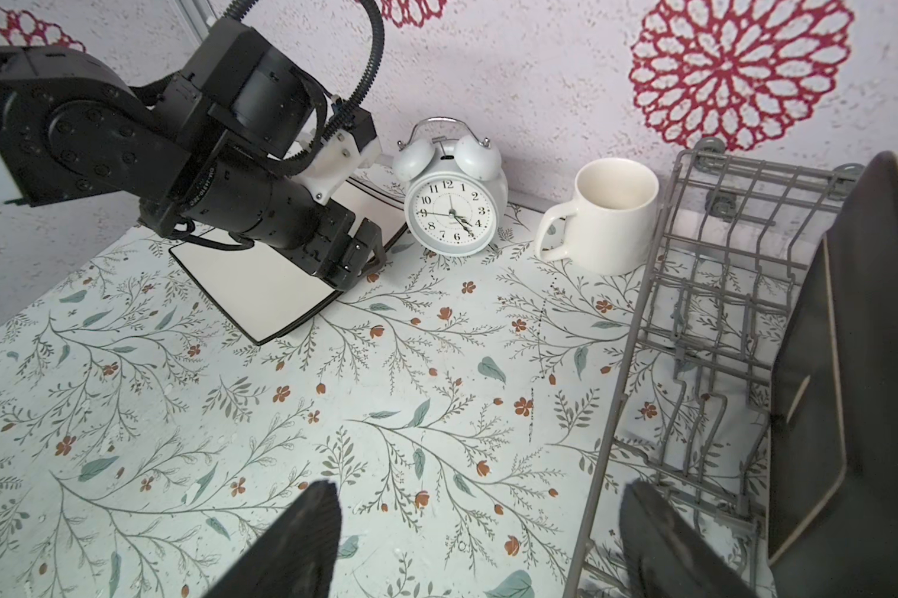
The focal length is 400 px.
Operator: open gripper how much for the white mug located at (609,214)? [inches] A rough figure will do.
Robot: roughly 4 in
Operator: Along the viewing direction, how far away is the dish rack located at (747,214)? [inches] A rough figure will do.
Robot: roughly 17 in
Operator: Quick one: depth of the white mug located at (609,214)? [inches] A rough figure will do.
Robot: roughly 15 in
